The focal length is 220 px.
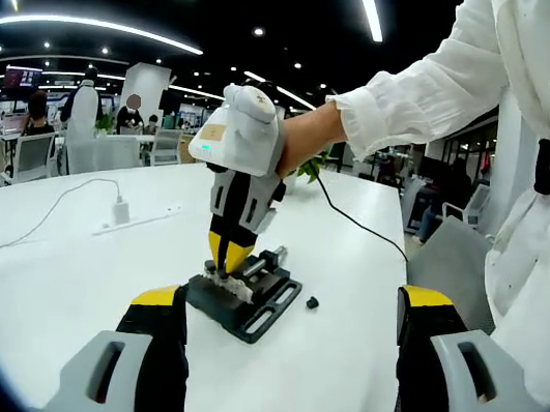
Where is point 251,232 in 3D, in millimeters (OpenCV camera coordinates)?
(-26, 29, 236)

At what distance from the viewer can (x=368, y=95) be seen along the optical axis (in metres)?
0.210

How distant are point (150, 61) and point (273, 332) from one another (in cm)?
662.9

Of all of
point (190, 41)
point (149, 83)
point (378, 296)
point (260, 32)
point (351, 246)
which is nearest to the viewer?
point (378, 296)

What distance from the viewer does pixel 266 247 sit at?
46.6cm

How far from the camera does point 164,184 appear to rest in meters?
0.780

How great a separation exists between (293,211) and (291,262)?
1.048 ft

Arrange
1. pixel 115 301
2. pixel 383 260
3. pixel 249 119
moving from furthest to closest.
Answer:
pixel 383 260, pixel 115 301, pixel 249 119

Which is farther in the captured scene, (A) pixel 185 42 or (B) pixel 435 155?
(B) pixel 435 155

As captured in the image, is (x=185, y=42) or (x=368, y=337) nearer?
(x=368, y=337)

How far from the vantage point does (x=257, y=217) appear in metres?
0.226

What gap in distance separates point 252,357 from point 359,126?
0.288m

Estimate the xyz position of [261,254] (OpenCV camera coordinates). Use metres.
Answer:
(-0.023, 0.079, 0.355)

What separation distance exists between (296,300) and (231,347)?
0.133 metres

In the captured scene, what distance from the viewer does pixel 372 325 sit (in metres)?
0.268

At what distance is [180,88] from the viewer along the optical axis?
17.420 feet

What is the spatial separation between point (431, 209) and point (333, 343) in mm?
2725

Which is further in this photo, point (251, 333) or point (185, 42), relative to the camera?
point (185, 42)

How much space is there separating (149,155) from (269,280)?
11.255 ft

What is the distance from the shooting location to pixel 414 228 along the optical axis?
2615 mm

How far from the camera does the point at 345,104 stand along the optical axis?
0.706 ft

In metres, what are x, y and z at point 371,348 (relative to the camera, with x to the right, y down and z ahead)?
(0.123, 0.191, 0.224)

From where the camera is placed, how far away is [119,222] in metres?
0.410
